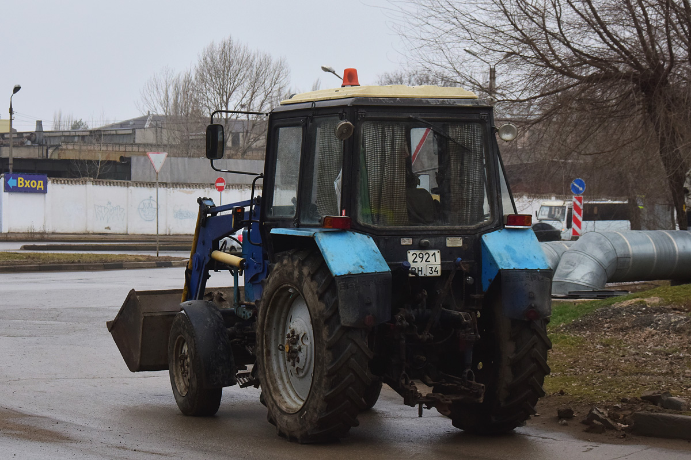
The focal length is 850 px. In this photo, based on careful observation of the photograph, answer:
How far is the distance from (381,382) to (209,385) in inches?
58.9

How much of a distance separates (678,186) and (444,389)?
12.7 m

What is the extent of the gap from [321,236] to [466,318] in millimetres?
1102

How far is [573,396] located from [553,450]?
67.9 inches

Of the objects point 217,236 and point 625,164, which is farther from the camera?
point 625,164

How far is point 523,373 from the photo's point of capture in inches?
223

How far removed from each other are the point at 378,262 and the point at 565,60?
41.4 ft

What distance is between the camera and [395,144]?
230 inches

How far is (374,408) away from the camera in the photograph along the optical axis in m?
7.46

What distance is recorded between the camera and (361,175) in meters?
5.75

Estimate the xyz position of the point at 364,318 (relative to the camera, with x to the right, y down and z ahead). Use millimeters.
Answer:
(119, 548, 5250)

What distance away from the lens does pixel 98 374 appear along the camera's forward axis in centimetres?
887

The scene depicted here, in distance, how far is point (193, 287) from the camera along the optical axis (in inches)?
313

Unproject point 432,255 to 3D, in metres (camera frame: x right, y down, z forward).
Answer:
(0.58, 0.17, 5.74)

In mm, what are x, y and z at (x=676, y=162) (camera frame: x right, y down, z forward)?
(6287, -1284, 16156)

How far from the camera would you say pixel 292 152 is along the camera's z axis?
631 cm

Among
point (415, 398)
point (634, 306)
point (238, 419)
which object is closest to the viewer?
point (415, 398)

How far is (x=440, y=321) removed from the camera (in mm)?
5793

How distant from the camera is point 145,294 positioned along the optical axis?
7961 mm

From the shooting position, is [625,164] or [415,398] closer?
[415,398]

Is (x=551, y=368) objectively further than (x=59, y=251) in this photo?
No

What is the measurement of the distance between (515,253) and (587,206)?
43.1 metres

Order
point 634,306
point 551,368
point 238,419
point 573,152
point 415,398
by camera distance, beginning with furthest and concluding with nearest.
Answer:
point 573,152 → point 634,306 → point 551,368 → point 238,419 → point 415,398
